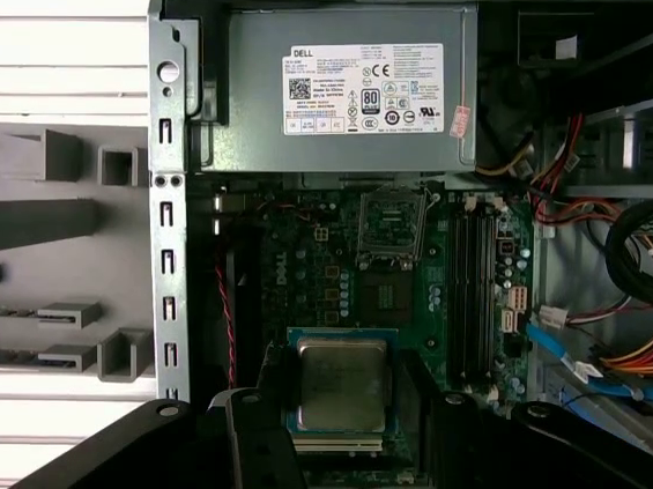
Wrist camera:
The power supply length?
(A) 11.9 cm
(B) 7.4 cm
(A)
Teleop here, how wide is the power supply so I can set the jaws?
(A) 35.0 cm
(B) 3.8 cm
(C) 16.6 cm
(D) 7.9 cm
(D)
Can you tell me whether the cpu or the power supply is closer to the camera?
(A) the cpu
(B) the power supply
(A)
